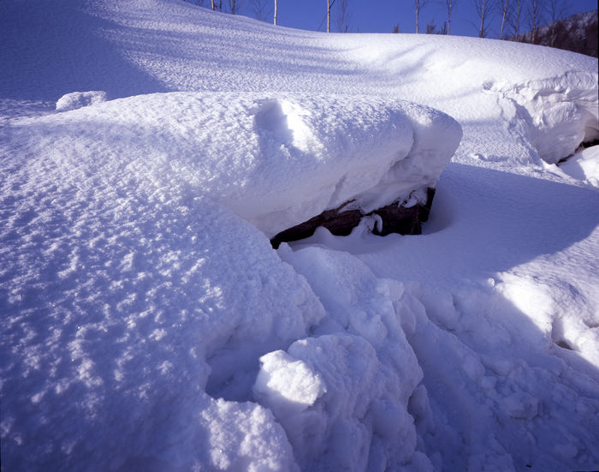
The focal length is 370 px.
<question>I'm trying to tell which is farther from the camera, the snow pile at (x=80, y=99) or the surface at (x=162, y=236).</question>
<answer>the snow pile at (x=80, y=99)</answer>
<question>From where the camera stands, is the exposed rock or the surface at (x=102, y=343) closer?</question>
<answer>the surface at (x=102, y=343)</answer>
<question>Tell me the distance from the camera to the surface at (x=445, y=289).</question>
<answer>2.14 m</answer>
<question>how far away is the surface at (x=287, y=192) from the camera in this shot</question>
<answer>1.95 m</answer>
